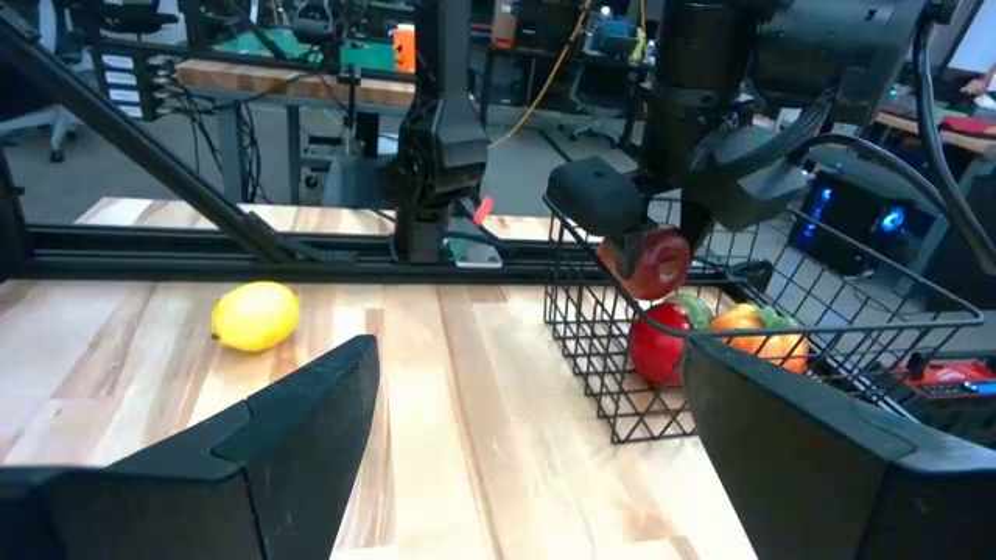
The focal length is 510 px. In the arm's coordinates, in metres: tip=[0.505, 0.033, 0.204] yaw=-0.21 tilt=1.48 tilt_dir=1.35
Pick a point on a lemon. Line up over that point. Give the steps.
Lemon: pixel (257, 311)
Where the gripper would land: below the picture
Offset right in the picture ≈ -0.172 m
Offset up in the picture ≈ 0.242 m
Picture right, in the arm's axes = (cos(yaw), sin(yaw)) = (cos(-0.21), sin(-0.21)) = (0.978, -0.208)
Picture up, in the arm's axes = (-sin(yaw), cos(yaw)) = (0.208, 0.978)
Move = offset right * picture right + offset up * picture up = -0.172 * (0.978, -0.208) + 0.242 * (0.208, 0.978) = (-0.118, 0.272) m
Goal = tip + move = (0.505, 0.033) + (-0.118, 0.272) = (0.387, 0.305) m
Length of the move = sqrt((-0.118)^2 + 0.272^2) = 0.296 m
Lined up to begin with (within 0.02 m)? 0.296 >= 0.02, so no
